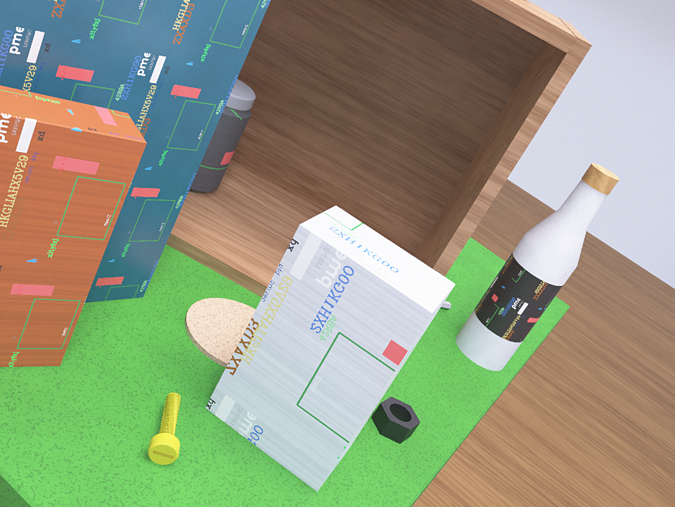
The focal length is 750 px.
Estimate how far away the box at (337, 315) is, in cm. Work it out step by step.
Real size ≈ 17.1 cm
Opposite edges: (254, 444), (387, 239)
Size in pixels = √((387 - 254)² + (444 - 239)²) = 244 px
Distance from the camera = focal length × real size / size in pixels = 750 × 17.1 / 244 = 52.6 cm
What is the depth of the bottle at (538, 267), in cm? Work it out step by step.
Real size ≈ 23.4 cm
Opposite edges: (474, 362), (606, 169)
Size in pixels = √((606 - 474)² + (362 - 169)²) = 234 px
Distance from the camera = focal length × real size / size in pixels = 750 × 23.4 / 234 = 75.0 cm
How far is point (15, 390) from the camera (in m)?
0.467
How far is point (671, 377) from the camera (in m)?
3.429
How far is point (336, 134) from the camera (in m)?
0.838
